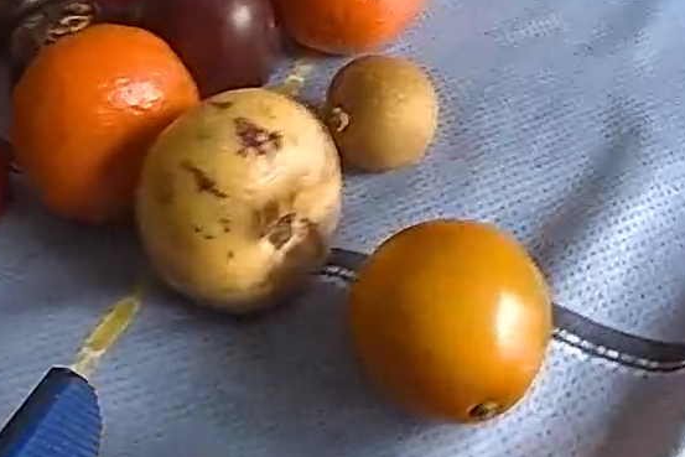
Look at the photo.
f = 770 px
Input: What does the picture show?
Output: Several round fruits in orange, yellow, tan and dark purple lie on a light blue textured cloth, with a blue object at the lower left corner.
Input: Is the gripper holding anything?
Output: No gripper can be clearly made out, and nothing is seen being held.
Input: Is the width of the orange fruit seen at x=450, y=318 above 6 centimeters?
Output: no
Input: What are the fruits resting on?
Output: A light blue cloth
